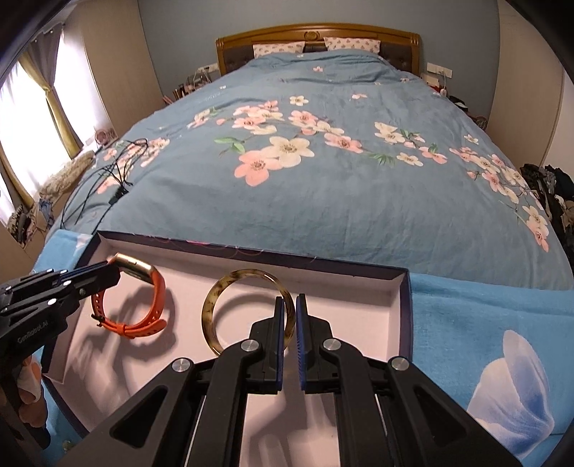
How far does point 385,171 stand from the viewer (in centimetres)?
34.3

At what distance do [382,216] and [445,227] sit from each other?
10.4 cm

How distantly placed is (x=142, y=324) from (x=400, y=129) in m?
0.697

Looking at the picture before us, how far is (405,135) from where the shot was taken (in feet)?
1.594

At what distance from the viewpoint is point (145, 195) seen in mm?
356

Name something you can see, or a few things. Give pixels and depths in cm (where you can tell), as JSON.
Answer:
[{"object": "tray floor", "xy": [337, 305], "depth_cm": 14.1}, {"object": "curtained window", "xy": [25, 143]}, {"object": "watch", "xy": [143, 305], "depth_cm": 15.5}]

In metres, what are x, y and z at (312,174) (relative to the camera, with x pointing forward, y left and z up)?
(0.333, -0.038, 0.117)

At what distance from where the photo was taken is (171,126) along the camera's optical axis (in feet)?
2.336

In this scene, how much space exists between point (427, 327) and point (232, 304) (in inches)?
5.39

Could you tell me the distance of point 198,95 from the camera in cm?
96.1

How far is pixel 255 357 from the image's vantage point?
2.81 inches

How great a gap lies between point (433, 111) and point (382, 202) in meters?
0.713

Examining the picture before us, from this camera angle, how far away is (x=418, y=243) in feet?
0.875

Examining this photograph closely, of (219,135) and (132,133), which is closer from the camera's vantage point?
(219,135)

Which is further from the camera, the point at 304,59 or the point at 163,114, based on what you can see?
the point at 304,59

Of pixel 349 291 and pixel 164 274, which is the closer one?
pixel 349 291

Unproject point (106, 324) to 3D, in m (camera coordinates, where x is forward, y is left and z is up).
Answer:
(0.117, 0.138, -0.057)

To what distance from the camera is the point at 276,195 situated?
31.7cm
